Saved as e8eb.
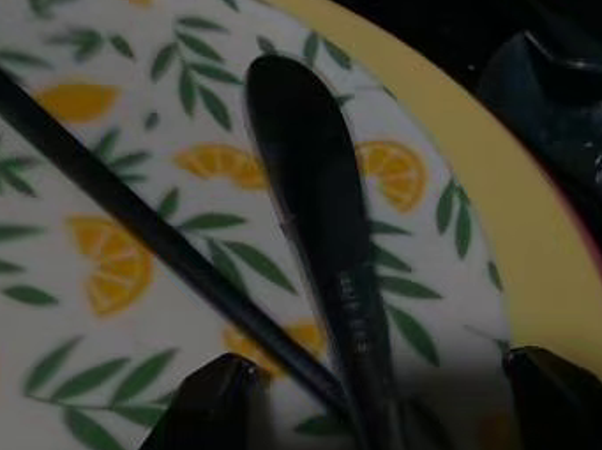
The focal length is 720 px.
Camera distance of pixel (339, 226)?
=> Close to 12.9 cm.
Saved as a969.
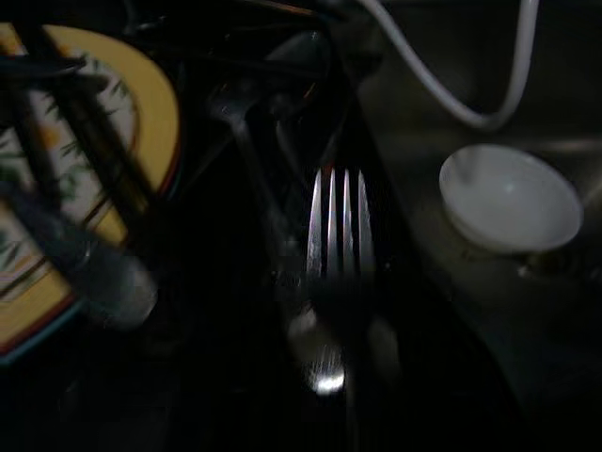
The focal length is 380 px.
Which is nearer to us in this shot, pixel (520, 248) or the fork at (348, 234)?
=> Looks like the fork at (348, 234).
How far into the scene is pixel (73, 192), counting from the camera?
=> It's 13.9 cm away.
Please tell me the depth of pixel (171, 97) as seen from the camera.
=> It's 17.3 cm away.
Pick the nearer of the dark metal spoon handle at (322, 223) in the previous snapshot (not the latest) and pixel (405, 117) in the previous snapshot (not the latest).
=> The dark metal spoon handle at (322, 223) in the previous snapshot (not the latest) is the nearer one.
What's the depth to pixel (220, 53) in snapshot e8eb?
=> About 16.2 cm.
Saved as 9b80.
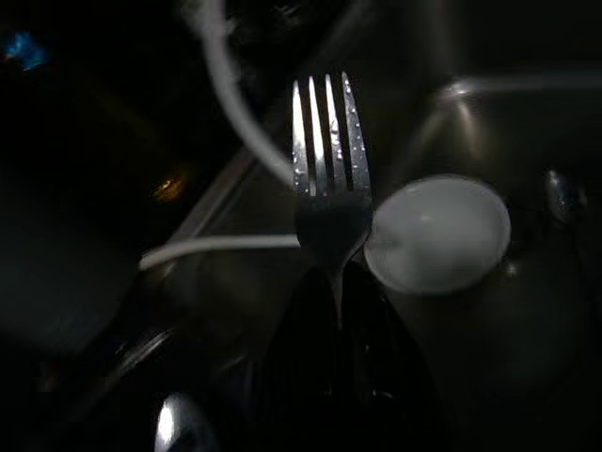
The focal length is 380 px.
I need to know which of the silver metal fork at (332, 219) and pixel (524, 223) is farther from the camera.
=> Pixel (524, 223) is farther.
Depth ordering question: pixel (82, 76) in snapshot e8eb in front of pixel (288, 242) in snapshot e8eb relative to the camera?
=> Nope
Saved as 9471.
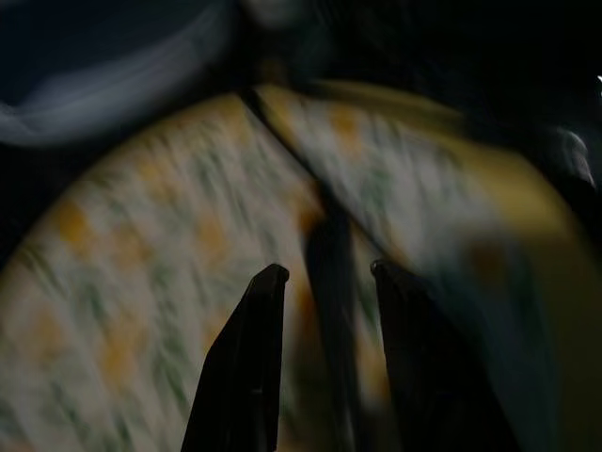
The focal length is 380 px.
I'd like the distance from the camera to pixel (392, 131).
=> 15.4 cm, roughly.
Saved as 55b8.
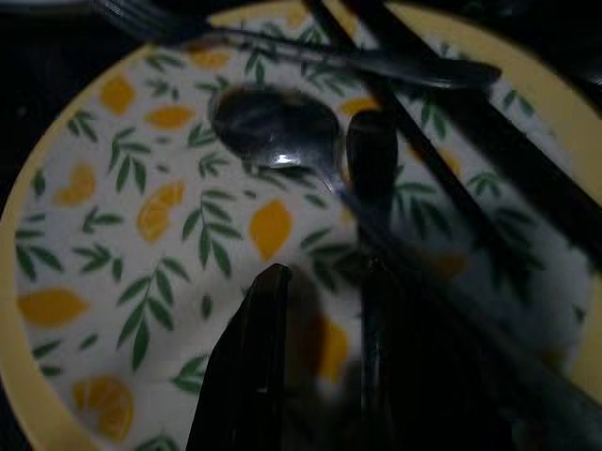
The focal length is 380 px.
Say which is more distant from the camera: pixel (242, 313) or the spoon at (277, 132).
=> The spoon at (277, 132) is more distant.
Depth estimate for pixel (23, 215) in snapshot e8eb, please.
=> Maybe 13.3 cm.
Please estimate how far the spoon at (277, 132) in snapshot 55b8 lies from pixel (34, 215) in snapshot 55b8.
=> 8.8 cm or so.
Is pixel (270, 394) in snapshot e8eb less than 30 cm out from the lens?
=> Yep
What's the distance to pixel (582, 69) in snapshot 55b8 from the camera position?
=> 15.8 cm from the camera.
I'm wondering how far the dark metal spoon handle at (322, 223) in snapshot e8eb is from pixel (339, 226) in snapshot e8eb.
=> Somewhere around 0.3 cm.
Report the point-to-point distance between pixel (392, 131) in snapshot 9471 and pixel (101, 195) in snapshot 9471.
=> approx 14.0 cm
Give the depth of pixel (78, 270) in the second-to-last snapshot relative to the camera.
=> Around 16.6 cm.
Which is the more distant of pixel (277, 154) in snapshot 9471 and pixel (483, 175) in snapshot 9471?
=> Pixel (277, 154) in snapshot 9471 sits farther back.
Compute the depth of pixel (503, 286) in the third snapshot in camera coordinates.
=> The depth is 37.2 cm.
